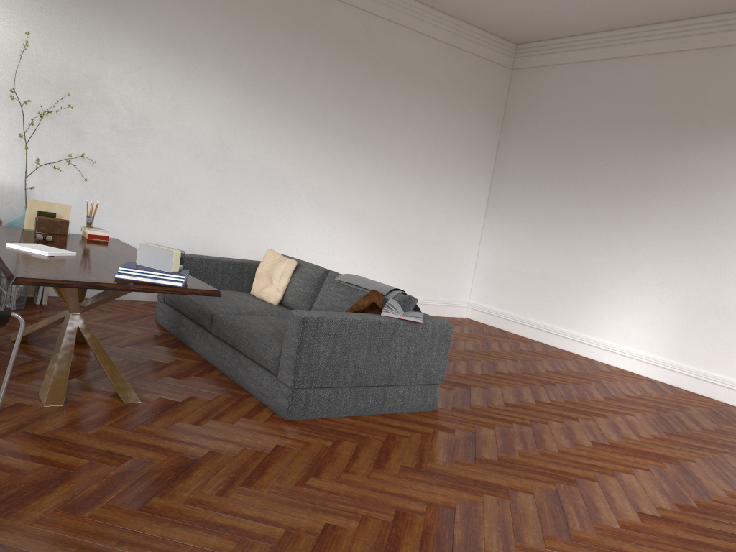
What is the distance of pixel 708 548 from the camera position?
305 centimetres

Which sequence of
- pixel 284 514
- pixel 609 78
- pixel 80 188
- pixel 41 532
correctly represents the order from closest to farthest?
pixel 41 532, pixel 284 514, pixel 80 188, pixel 609 78

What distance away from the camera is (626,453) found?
429 centimetres

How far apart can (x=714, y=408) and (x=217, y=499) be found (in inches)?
208

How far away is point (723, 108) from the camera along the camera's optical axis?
265 inches

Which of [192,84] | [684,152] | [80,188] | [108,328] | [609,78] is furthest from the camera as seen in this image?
[609,78]

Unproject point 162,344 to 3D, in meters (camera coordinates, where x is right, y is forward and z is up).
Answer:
(-1.64, 5.10, -0.44)

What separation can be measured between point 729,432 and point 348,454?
144 inches

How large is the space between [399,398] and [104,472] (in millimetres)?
2060

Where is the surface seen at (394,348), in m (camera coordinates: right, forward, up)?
(0.17, 4.21, -0.39)

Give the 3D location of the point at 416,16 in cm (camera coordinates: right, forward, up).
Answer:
(61, 800, 344)

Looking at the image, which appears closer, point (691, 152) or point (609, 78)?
point (691, 152)

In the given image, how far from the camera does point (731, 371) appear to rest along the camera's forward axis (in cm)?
650

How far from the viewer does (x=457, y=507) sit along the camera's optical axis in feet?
9.97

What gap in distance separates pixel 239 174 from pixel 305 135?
3.09 feet

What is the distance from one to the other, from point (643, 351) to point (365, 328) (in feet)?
14.9

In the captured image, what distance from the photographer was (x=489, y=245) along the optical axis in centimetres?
930

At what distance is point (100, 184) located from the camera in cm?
628

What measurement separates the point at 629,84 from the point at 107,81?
586 centimetres

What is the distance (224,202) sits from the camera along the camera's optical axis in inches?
278

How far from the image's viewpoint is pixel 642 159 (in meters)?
7.43

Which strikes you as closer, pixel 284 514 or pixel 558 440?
pixel 284 514

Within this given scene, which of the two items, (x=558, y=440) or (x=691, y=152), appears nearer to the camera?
(x=558, y=440)
